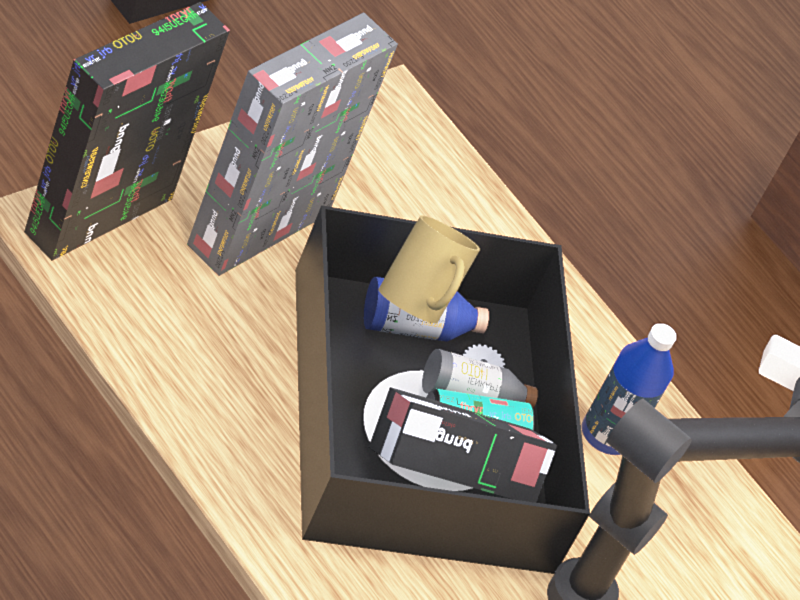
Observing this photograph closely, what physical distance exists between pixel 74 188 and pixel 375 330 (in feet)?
1.340

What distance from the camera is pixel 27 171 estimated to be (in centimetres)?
458.0

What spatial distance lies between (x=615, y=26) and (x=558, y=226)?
0.560 m

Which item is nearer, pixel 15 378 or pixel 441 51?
pixel 15 378

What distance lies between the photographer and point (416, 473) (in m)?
3.223

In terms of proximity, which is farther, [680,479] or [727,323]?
[727,323]

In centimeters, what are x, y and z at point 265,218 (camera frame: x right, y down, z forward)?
(-16.0, -9.7, 332.6)

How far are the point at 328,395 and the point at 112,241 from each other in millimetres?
383

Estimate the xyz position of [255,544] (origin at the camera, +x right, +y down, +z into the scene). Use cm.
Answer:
(-16.0, 27.1, 310.8)

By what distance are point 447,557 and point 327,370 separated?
0.253 metres

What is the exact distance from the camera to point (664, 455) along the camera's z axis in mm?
2812

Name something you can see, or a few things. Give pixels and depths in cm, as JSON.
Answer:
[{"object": "mug", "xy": [428, 269], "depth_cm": 323.5}]

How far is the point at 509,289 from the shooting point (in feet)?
11.245

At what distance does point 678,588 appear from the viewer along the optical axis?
10.640 feet

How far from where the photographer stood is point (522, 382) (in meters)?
3.375

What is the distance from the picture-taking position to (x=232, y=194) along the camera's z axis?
3261 millimetres

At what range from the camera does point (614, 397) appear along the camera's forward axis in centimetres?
328.2

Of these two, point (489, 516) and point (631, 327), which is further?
point (631, 327)
